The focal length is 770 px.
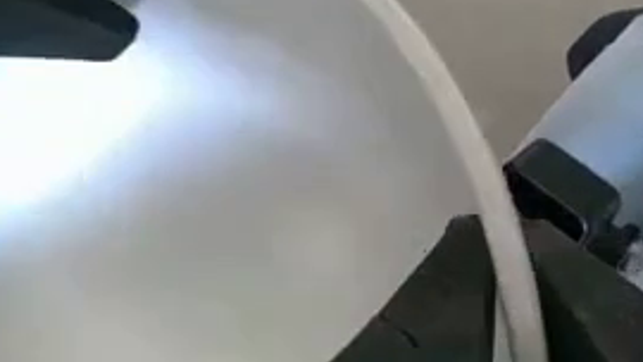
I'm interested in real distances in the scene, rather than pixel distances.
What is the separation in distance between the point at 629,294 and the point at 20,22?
3.85 inches

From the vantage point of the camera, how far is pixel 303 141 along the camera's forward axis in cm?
13.4

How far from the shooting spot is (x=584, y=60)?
0.914 metres

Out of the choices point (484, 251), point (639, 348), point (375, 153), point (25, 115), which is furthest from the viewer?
point (25, 115)

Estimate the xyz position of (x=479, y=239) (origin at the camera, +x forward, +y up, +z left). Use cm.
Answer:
(9.5, -0.7, -2.0)

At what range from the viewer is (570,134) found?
0.762 meters

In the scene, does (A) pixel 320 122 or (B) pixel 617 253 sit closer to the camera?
(A) pixel 320 122

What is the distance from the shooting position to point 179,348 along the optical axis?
15.7cm

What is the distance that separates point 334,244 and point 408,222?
19mm

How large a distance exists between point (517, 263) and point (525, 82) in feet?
4.857

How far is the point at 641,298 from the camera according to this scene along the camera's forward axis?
0.250 feet

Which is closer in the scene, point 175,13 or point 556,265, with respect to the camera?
point 556,265

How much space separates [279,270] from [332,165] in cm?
2.5

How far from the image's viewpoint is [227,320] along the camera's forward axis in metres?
0.153

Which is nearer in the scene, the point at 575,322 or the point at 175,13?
the point at 575,322

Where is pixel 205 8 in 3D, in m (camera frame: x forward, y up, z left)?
(0.127, 0.028, 0.018)

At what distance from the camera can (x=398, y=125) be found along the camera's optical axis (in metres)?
0.115

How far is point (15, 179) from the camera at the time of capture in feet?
0.518

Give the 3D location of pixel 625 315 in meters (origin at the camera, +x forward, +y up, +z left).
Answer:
(0.072, -0.013, -0.029)

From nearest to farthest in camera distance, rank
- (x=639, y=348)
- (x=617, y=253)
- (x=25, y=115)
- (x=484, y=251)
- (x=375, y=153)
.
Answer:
1. (x=639, y=348)
2. (x=484, y=251)
3. (x=375, y=153)
4. (x=25, y=115)
5. (x=617, y=253)

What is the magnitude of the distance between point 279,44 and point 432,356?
7.0 cm

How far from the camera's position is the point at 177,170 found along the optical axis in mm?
150

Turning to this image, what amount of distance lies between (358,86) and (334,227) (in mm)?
29
